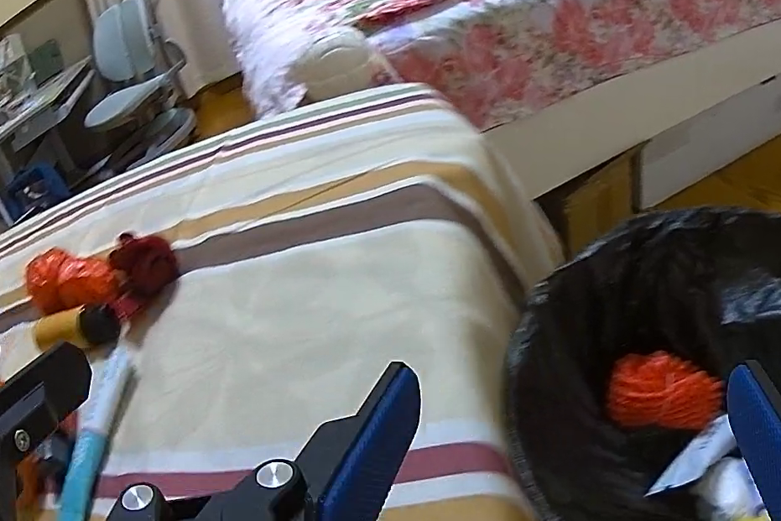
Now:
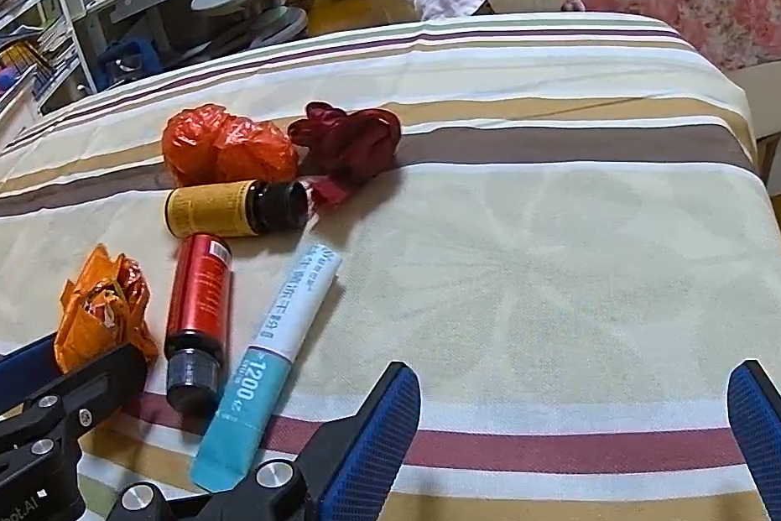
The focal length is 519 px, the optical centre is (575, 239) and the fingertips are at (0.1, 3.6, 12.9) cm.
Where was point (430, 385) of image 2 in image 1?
[177, 441]
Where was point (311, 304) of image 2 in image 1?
[114, 393]
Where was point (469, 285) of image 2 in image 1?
[206, 364]
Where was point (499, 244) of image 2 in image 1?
[228, 329]
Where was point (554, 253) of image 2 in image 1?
[261, 330]
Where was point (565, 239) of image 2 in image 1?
[272, 317]
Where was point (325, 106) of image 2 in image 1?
[129, 235]
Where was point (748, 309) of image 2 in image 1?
[401, 353]
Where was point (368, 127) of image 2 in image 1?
[143, 253]
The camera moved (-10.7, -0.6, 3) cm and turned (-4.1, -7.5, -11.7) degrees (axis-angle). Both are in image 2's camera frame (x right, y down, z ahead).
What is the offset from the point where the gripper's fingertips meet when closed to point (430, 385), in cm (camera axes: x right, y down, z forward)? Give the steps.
Match in image 1: (177, 441)
Lens distortion: too large to triangulate
Depth by eye ~ 14.6 cm
Right of the camera ~ -4.3 cm
Down from the camera ~ 4.3 cm
From the fingertips = (right, down, depth) - fingertips = (-4.3, 4.3, 14.6) - (0.1, 3.6, 12.9) = (-4.4, 0.7, 1.7) cm
Would closing now pinch that exact spot? maybe
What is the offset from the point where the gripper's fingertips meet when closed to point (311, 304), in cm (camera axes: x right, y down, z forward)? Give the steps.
Match in image 1: (114, 393)
Lens distortion: too large to triangulate
Depth by eye ~ 15.6 cm
Right of the camera ~ -8.8 cm
Down from the camera ~ 2.2 cm
From the fingertips = (right, down, depth) - fingertips = (-8.8, 2.2, 15.6) - (0.1, 3.6, 12.9) = (-8.9, -1.4, 2.7) cm
Would closing now pinch that exact spot? no
